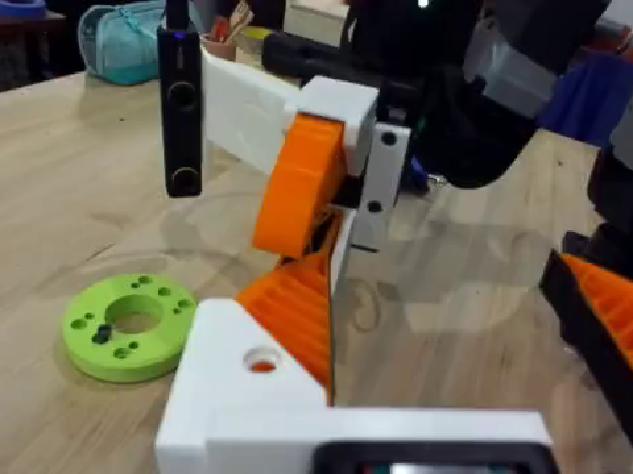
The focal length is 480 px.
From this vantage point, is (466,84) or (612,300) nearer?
(612,300)

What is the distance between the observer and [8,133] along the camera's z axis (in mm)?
522

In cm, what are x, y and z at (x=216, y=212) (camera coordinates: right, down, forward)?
(-9.8, -2.4, 47.3)

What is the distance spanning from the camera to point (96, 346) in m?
0.297

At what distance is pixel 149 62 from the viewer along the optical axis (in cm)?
68.9

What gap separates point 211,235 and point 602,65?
1351 mm

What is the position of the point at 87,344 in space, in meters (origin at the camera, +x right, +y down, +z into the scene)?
(-0.141, 0.066, 0.298)

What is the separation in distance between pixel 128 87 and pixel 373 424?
69.6 cm

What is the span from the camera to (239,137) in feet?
1.019

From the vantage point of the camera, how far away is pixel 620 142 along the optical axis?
1.289 feet

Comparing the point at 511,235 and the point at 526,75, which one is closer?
the point at 526,75

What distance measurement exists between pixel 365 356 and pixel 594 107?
4.496 ft

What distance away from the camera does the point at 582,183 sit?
0.692 meters

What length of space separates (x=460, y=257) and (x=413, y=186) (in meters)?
0.129

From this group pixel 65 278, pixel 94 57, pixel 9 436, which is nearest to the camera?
pixel 9 436

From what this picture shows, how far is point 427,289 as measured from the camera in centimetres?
43.3

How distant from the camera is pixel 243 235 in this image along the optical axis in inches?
17.73
